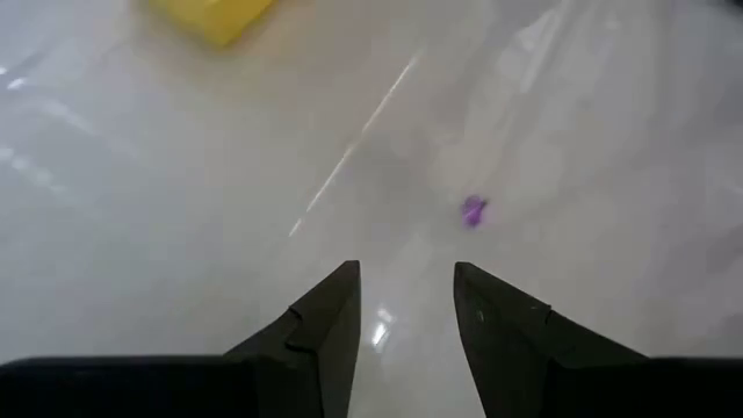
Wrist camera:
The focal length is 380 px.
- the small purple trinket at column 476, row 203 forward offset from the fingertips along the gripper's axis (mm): 179
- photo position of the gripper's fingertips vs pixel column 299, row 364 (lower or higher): higher
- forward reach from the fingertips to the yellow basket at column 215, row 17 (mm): 184
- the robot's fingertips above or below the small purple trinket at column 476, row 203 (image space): below
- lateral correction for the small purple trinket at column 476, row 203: right
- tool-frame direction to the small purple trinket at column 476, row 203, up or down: down
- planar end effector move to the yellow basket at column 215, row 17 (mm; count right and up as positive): -118, +93
